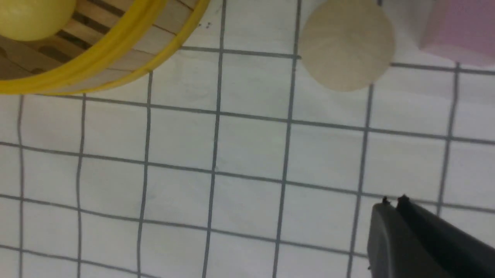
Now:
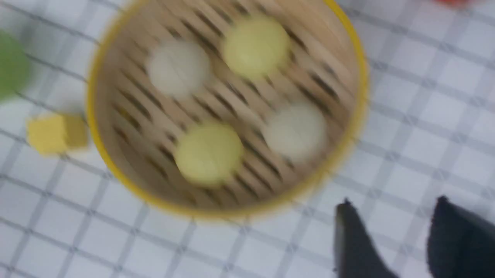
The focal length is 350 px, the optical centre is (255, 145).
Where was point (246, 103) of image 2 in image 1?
out of view
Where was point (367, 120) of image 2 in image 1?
out of view
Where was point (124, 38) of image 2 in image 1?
out of view
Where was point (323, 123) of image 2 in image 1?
out of view
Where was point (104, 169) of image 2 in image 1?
out of view
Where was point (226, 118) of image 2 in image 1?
out of view
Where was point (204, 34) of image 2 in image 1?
out of view
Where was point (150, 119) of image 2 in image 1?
out of view
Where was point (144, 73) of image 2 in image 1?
out of view
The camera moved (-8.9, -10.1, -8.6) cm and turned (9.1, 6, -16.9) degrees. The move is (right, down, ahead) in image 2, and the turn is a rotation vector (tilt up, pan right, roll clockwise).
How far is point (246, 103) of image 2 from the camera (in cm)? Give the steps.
Match in image 1: out of view, so can't triangulate
Depth by eye ≈ 31.5 cm
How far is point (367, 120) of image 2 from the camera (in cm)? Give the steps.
Match in image 1: out of view, so can't triangulate
Depth by eye ≈ 33.4 cm
